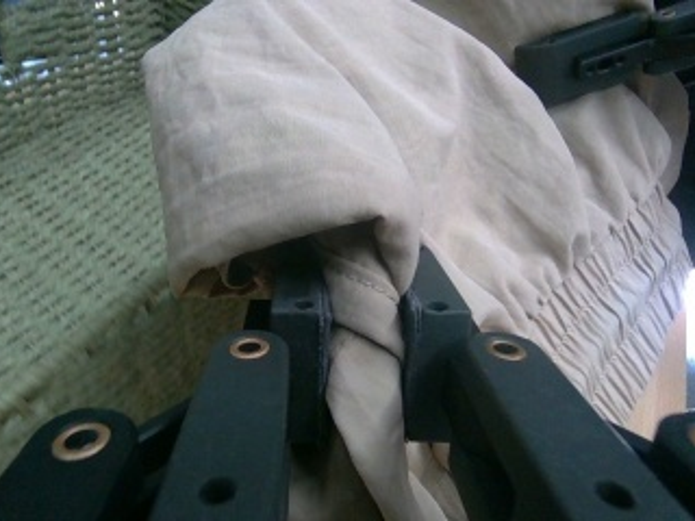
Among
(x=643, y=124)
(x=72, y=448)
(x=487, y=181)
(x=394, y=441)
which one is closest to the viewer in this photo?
(x=72, y=448)

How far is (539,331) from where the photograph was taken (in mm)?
166

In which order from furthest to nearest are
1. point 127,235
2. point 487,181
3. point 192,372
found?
point 127,235, point 192,372, point 487,181

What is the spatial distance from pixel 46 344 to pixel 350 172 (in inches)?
9.83

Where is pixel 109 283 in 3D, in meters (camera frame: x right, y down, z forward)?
(-0.154, 0.015, 0.292)

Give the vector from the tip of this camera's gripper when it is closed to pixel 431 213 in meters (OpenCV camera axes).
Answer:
(0.029, -0.024, 0.052)

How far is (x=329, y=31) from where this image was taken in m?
0.119

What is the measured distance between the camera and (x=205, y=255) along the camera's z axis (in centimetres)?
8.6

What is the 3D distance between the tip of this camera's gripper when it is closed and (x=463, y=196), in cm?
8.3

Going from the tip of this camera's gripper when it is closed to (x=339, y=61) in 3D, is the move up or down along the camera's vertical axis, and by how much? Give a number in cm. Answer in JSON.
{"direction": "up", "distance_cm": 5.7}

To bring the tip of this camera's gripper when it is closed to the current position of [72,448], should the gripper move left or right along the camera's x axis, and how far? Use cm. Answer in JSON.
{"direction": "left", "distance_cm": 3.4}

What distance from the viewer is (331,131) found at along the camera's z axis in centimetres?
8.9

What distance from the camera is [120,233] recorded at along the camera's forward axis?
32.1cm

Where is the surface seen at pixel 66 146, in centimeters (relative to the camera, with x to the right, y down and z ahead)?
(-23.1, -9.4, 36.8)

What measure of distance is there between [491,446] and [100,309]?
0.892 ft

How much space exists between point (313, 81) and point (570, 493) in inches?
3.29

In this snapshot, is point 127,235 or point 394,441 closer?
point 394,441

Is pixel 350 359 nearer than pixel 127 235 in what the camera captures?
Yes

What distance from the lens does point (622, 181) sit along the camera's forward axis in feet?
0.656

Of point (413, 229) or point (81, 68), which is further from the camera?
point (81, 68)

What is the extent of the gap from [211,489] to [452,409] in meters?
0.044

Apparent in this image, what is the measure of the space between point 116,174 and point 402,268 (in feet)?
1.115

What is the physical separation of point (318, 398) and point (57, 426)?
0.040m

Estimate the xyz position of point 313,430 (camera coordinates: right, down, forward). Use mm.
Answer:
(-6, 29, 80)

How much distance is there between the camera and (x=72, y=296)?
10.98 inches

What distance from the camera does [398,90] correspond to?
0.128 metres

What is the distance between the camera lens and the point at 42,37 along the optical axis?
0.324 meters
